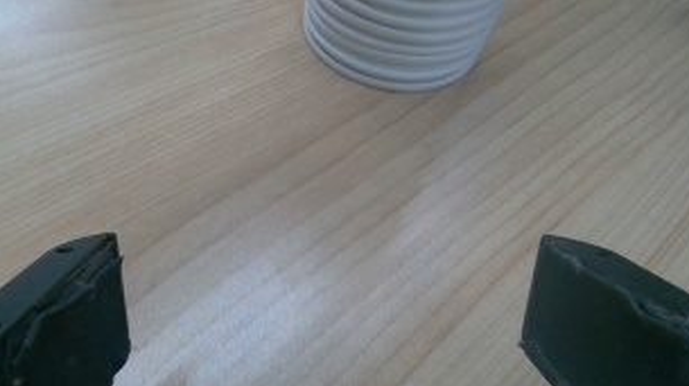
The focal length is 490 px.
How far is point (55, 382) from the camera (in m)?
0.075
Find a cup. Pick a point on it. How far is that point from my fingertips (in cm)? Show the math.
Where the fingertips would meet: at (337, 299), depth ~ 11.4 cm
Cup: at (396, 41), depth ~ 16.6 cm
Ahead = object depth - fingertip depth = 16.6 - 11.4 = 5.2 cm
Right of the fingertips ~ 2.5 cm
Down from the fingertips ~ -8.4 cm
Straight-line distance = sqrt(ahead**2 + right**2 + down**2) = sqrt(5.2**2 + 2.5**2 + (-8.4)**2) = 10.2 cm
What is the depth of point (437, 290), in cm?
14.4
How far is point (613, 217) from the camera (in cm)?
16.1
